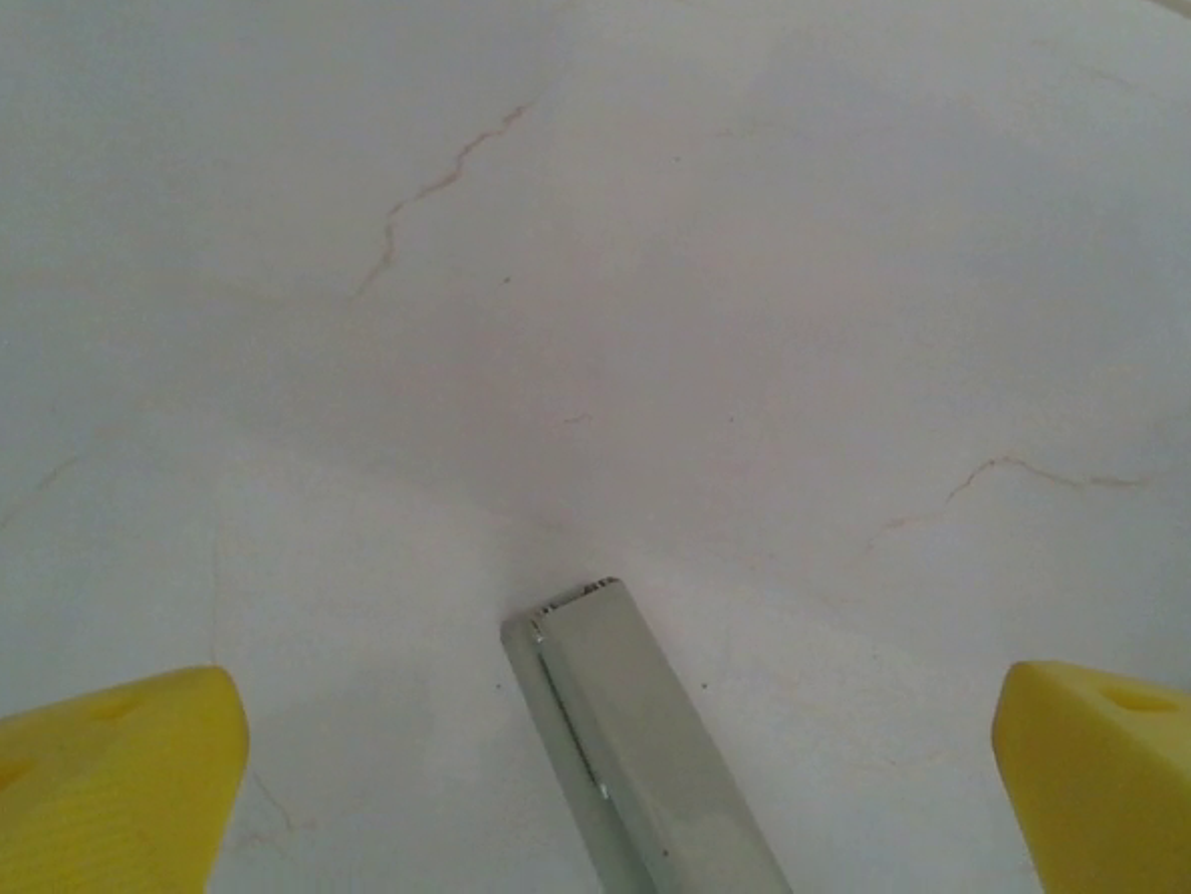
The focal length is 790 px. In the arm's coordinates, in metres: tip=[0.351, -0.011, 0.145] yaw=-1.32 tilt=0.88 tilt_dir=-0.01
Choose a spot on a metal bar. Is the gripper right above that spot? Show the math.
Metal bar: at (635, 754)
Where the gripper would land: (477, 723)
Offset right in the image ≈ 0.031 m
Offset up in the image ≈ -0.008 m
Image right, in the arm's axes = (cos(yaw), sin(yaw)) = (cos(-1.32), sin(-1.32)) = (0.248, -0.969)
Image up, in the arm's axes = (-sin(yaw), cos(yaw)) = (0.969, 0.248)
Move = offset right × image right + offset up × image up = 0.031 × (0.248, -0.969) + (-0.008) × (0.969, 0.248) = (0.000, -0.032) m
Target = tip + move = (0.351, -0.011) + (0.000, -0.032) = (0.351, -0.043) m
Length of the move = √(0.000² + (-0.032)²) = 0.032 m
Lined up (within 0.02 m)? 0.032 ≥ 0.02, so no
